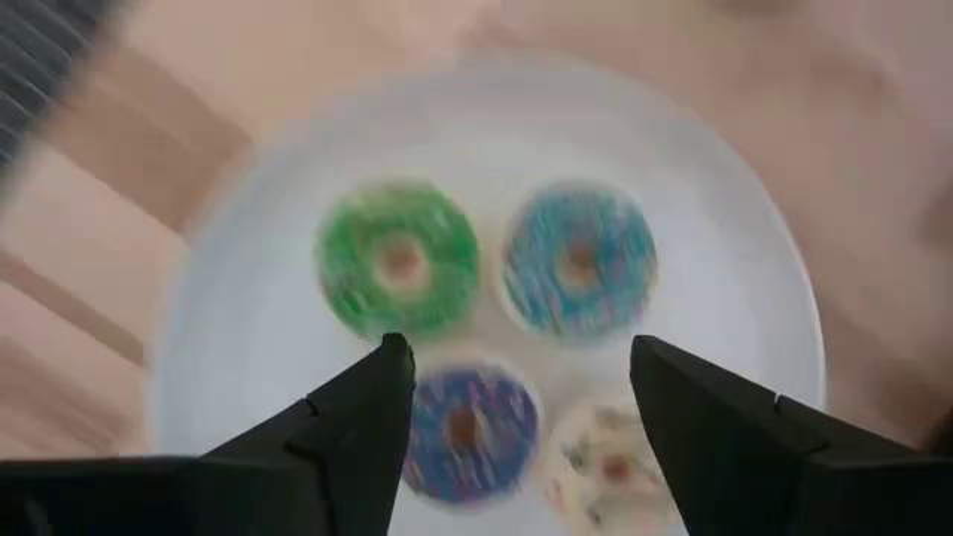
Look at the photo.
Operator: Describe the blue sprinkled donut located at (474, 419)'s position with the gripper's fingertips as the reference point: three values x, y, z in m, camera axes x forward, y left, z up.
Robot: 0.030, 0.012, -0.024
